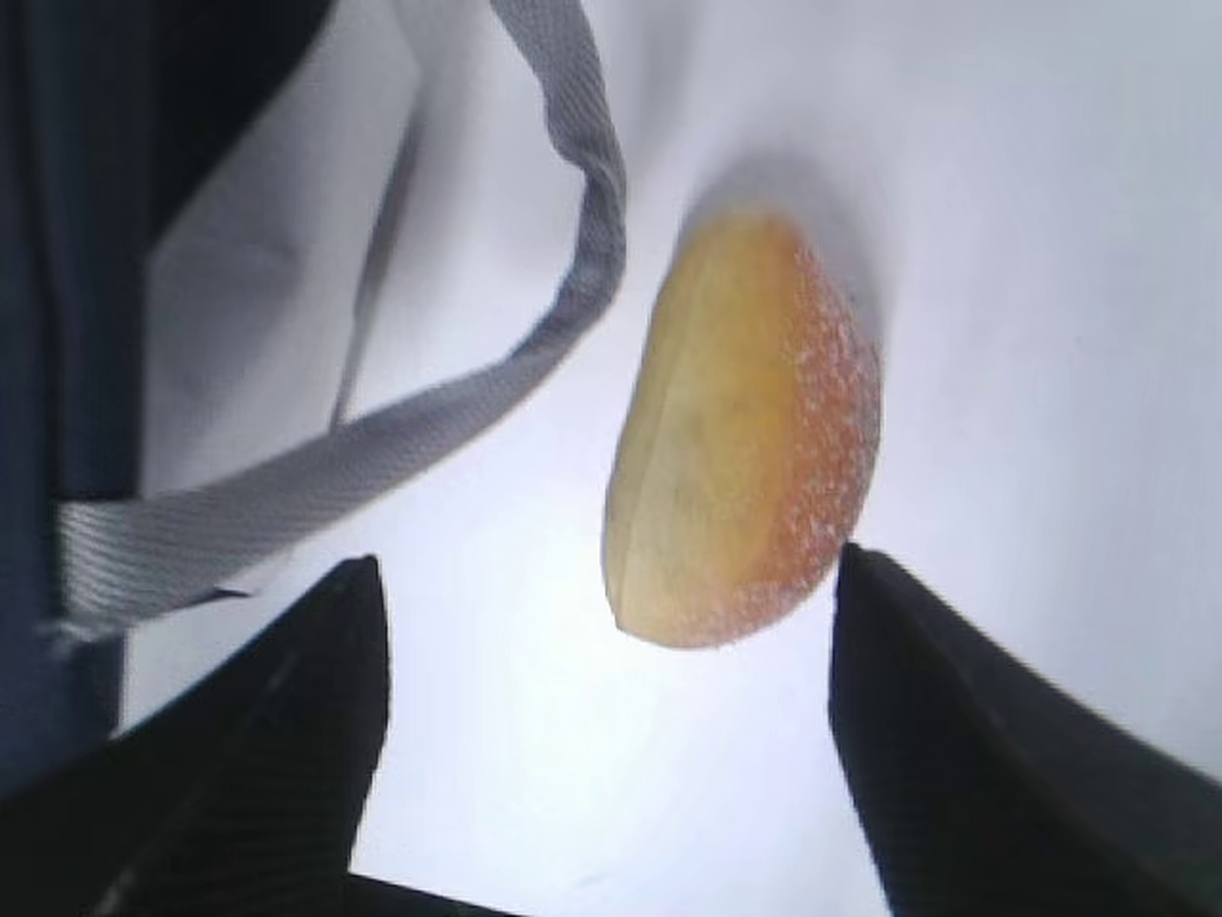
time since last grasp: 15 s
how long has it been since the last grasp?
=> 15 s
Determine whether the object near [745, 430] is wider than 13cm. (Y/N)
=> N
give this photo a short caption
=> gripper approaching a fruit-like wedge
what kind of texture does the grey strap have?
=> fine woven ribbing
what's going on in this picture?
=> two dark gripper fingers are reaching toward a yellow and reddish wedge-shaped item on a white surface, with a grey strap and dark blue fabric off to the left.
